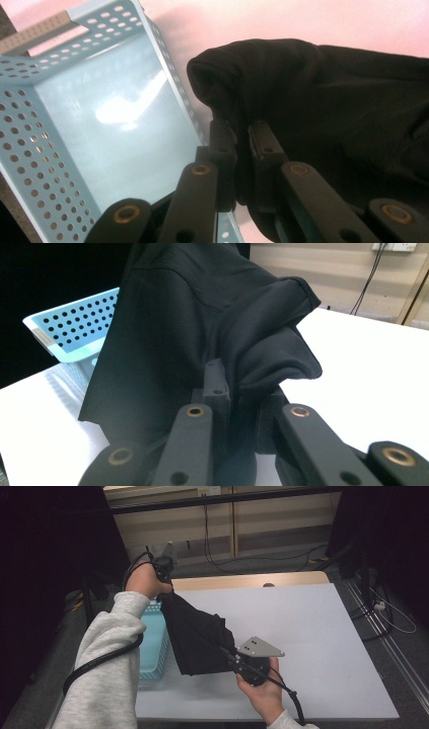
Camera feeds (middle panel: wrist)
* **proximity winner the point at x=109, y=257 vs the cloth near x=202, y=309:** cloth near x=202, y=309
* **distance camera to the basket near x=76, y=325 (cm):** 40
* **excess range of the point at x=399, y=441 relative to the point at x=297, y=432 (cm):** 16
